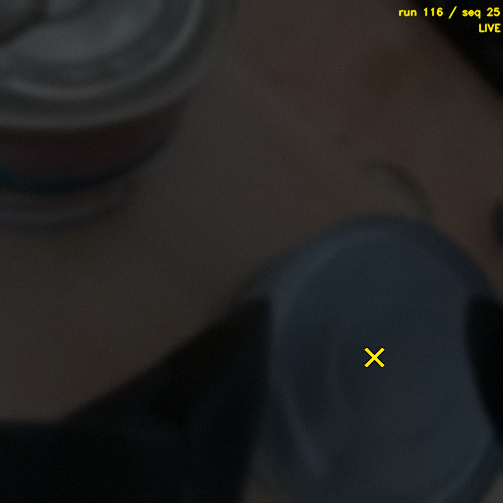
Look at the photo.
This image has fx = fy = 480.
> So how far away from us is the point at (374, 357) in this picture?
125 mm
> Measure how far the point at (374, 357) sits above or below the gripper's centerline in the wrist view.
16 mm down
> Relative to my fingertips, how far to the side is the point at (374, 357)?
4 mm to the right
